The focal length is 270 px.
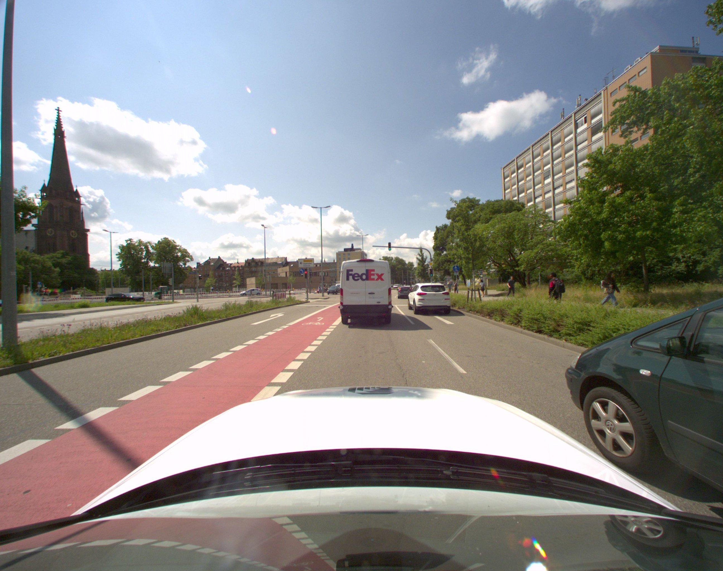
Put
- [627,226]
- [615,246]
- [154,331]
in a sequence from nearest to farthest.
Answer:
1. [154,331]
2. [615,246]
3. [627,226]

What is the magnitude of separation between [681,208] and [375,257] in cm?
1329

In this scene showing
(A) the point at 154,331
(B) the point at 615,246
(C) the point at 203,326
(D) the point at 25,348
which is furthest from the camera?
(B) the point at 615,246

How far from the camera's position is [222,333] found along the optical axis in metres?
8.92

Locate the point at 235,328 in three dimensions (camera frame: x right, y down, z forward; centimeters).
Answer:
(-473, 159, 973)

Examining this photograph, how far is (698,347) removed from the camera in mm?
1673

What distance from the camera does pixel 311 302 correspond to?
26.3 metres

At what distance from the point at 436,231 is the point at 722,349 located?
227 ft

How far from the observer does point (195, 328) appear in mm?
9956

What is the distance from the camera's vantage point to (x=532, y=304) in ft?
28.2

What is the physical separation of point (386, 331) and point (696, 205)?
1418 cm

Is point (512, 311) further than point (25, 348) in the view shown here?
Yes

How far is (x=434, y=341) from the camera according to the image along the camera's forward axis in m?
7.38

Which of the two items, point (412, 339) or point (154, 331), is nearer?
point (412, 339)

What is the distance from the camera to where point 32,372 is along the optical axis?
4928mm

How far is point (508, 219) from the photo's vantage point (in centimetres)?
2514

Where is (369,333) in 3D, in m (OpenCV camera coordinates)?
(0.09, 1.58, 8.82)

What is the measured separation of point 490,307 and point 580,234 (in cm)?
605

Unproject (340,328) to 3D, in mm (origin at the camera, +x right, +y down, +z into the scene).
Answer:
(-947, 1589, 9826)

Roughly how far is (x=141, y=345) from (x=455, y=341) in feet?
27.3

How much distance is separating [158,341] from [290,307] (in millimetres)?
11096

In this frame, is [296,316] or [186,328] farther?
[296,316]

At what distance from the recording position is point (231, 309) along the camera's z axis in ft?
45.3
